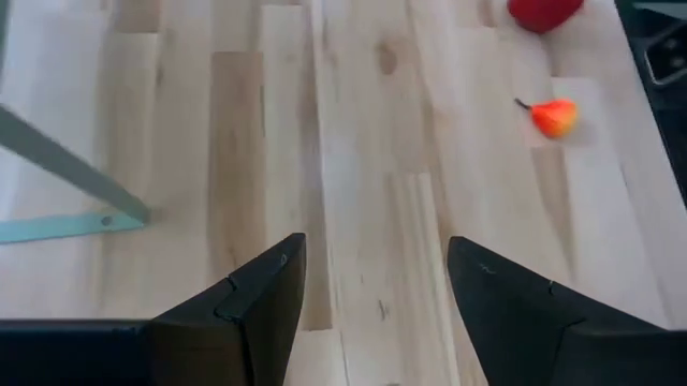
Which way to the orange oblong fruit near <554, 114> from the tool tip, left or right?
right

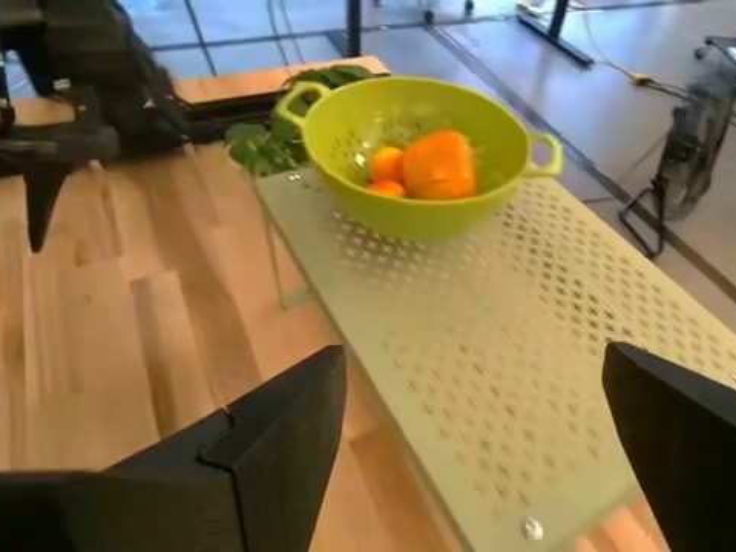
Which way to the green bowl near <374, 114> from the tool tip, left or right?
left

